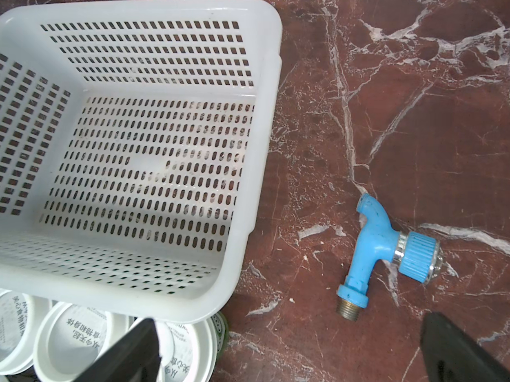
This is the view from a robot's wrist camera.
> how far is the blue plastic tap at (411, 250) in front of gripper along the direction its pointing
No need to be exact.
0.12 m
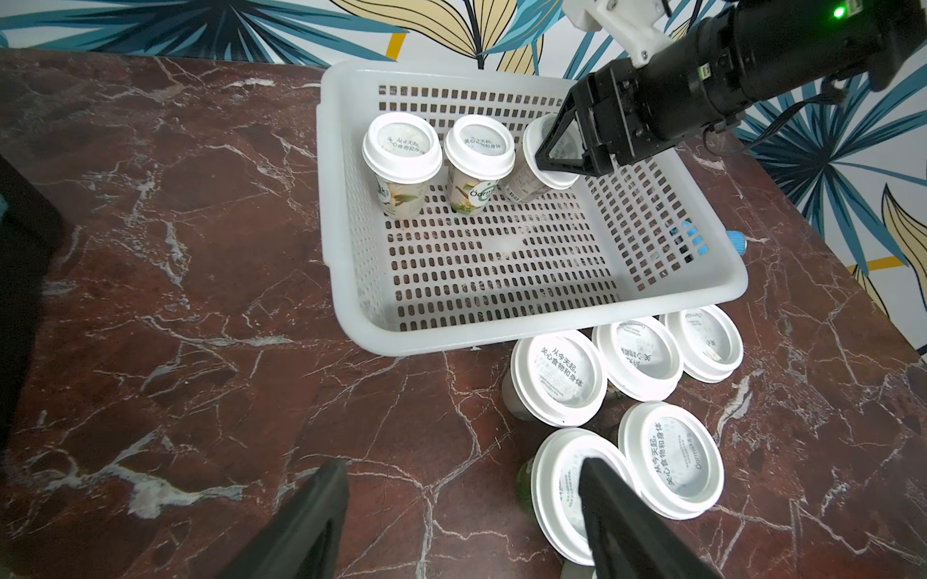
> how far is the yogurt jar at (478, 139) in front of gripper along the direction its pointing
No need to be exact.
0.29 m
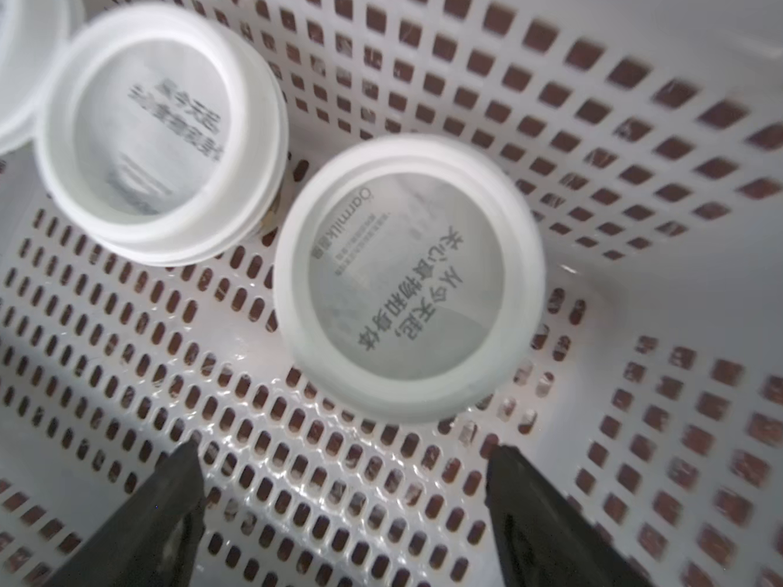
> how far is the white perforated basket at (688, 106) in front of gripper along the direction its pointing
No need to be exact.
0.03 m
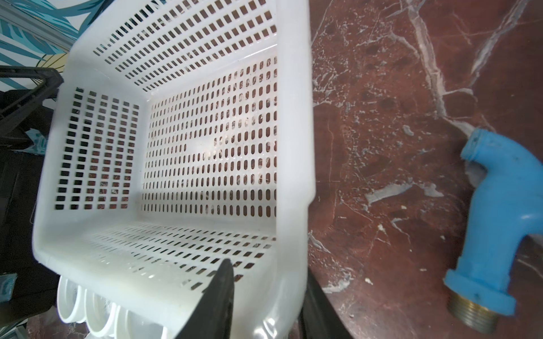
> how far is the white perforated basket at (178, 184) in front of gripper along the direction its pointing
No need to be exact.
0.16 m
